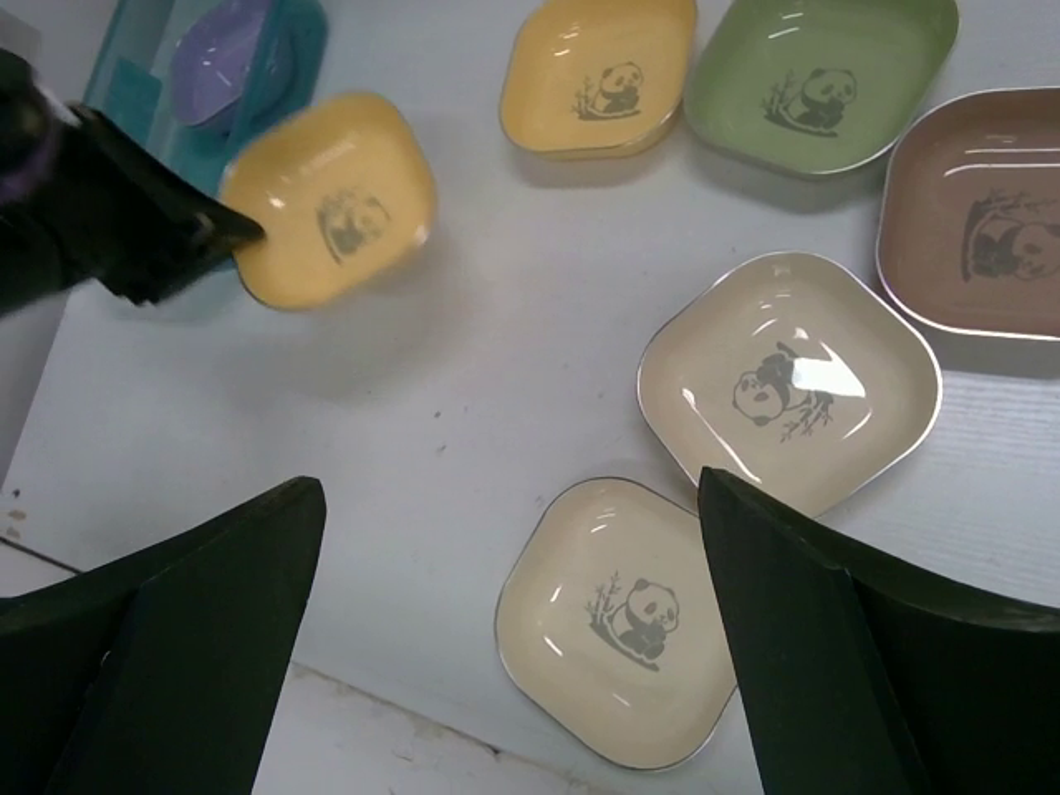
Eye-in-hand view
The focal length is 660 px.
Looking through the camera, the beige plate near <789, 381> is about 39.4 centimeters away.
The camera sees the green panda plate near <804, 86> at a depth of 43.5 centimeters.
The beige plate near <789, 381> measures 14.7 centimeters across.
